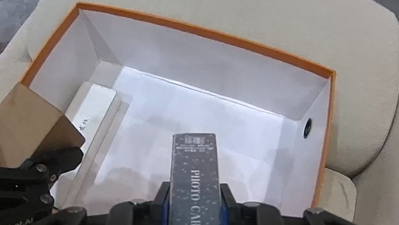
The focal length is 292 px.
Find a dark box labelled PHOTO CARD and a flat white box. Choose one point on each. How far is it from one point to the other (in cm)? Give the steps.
Dark box labelled PHOTO CARD: at (196, 190), depth ≈ 12.1 cm
Flat white box: at (95, 107), depth ≈ 33.1 cm
Gap across the image ≈ 13.0 cm
Depth gap = 33.1 − 12.1 = 21.0 cm
Straight-line distance = √(gap across the image² + depth gap²) = √(13.0² + 21.0²) = 24.7 cm
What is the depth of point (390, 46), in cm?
36.0
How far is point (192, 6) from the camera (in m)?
0.378
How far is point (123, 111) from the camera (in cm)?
35.9
